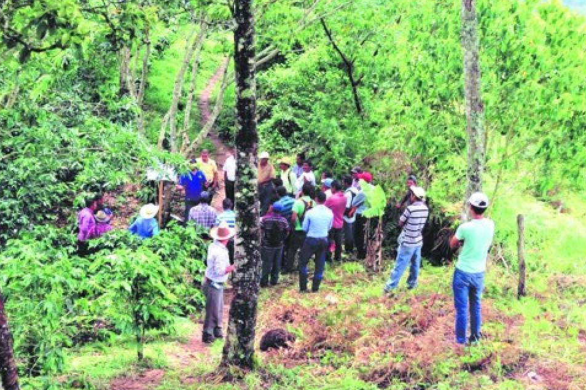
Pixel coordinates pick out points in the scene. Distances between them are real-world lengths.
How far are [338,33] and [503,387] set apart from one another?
36.1 feet

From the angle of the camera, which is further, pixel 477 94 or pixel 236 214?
pixel 477 94

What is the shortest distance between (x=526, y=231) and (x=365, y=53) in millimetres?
6189

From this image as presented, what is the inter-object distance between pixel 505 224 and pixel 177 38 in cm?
1223

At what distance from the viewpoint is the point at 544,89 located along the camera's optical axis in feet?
31.5

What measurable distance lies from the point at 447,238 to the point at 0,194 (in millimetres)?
9148

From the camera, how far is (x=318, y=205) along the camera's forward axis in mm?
10437

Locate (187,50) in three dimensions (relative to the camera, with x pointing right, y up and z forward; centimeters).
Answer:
(-263, 361, 1425)

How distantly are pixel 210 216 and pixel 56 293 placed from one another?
15.7ft

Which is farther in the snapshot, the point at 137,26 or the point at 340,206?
the point at 340,206

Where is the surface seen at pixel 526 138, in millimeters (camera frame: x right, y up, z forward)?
(4364, 1057, 10473)

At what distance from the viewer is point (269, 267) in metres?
11.4

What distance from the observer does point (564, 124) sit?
9.83 meters

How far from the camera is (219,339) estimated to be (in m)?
9.06

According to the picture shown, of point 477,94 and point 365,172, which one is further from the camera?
point 365,172

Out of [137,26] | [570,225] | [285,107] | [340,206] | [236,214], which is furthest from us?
[570,225]

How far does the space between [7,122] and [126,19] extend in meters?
1.71

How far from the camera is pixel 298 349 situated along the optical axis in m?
7.97

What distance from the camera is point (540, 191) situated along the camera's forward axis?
1047 cm

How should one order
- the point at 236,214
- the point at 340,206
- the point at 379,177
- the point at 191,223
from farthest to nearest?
1. the point at 379,177
2. the point at 340,206
3. the point at 191,223
4. the point at 236,214

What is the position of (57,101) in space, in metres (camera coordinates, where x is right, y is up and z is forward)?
(-3.14, 1.25, 7.75)

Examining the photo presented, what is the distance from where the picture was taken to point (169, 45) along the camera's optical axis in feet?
76.4

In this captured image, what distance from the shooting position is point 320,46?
15439 mm
